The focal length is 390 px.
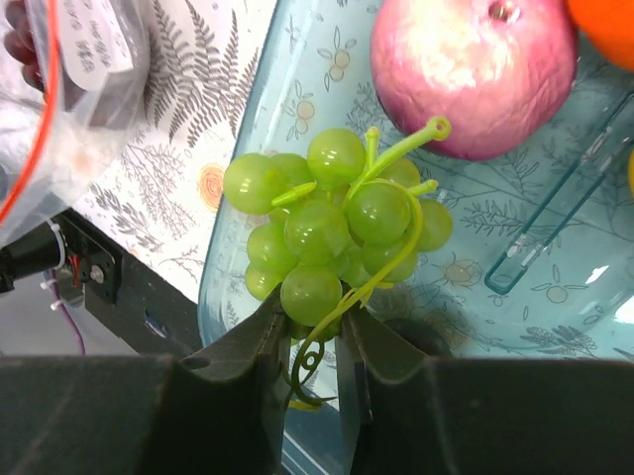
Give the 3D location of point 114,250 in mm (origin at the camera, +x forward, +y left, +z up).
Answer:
(393, 206, -9)

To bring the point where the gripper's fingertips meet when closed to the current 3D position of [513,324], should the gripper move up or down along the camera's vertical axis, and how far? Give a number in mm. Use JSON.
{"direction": "down", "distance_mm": 26}

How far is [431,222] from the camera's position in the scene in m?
0.12

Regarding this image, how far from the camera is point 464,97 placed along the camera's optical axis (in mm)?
133

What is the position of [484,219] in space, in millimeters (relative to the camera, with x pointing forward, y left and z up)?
(202, -87, 12)

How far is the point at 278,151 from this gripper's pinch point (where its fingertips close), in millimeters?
133

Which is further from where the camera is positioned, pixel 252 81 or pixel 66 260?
pixel 66 260

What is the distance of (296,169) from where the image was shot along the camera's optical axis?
0.12 meters

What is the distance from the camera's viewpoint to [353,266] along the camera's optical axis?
12.4 cm

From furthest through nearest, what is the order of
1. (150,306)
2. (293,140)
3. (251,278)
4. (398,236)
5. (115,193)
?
(150,306)
(115,193)
(293,140)
(251,278)
(398,236)

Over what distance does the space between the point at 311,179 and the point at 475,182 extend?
4.48 inches

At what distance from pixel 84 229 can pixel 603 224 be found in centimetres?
44.1

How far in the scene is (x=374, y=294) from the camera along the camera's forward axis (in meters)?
0.25

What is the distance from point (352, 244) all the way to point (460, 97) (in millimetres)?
65

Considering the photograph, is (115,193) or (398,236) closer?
(398,236)

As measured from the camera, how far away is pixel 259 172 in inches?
4.42

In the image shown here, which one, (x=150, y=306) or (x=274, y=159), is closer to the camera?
(x=274, y=159)

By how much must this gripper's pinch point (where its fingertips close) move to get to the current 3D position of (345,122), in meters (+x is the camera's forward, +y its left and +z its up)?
(0.076, -0.018, 0.089)

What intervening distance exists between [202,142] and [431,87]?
197 millimetres

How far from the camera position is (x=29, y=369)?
0.03 meters

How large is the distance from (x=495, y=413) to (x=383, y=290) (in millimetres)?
217

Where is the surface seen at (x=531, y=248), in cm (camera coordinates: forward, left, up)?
(19.5, -10.8, -0.4)

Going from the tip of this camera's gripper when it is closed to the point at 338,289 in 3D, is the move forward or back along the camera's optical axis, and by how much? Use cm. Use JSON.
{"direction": "back", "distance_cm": 3.8}

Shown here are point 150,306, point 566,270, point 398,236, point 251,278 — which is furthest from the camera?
point 150,306

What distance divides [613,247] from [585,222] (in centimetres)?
1.7

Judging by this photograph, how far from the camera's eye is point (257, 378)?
0.06m

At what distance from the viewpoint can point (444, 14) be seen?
13.0 cm
